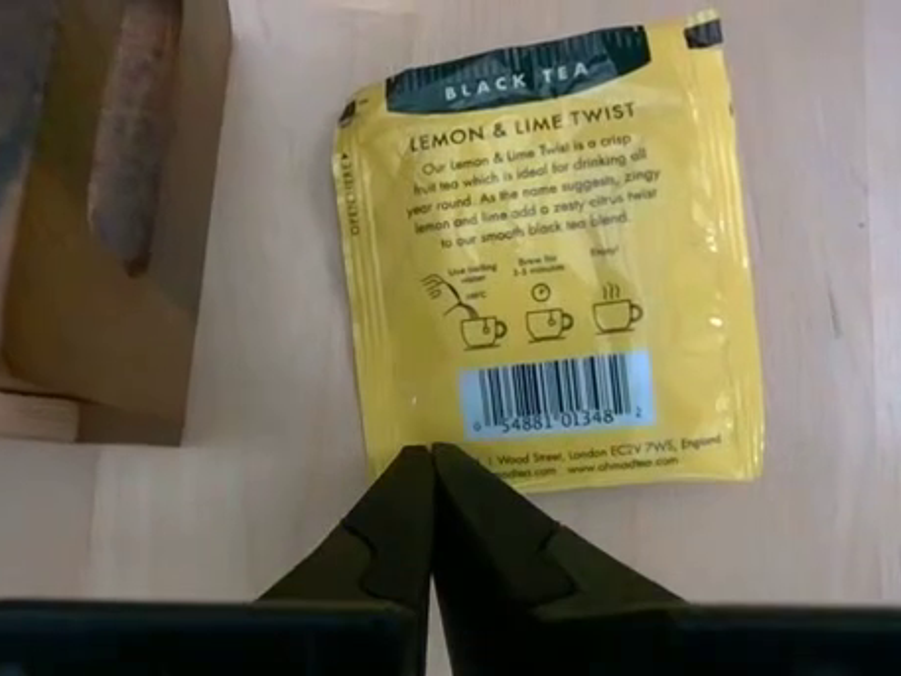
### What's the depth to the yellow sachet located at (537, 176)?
Looks like 10.2 centimeters.

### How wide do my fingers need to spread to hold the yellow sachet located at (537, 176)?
Somewhere near 6.5 centimeters.

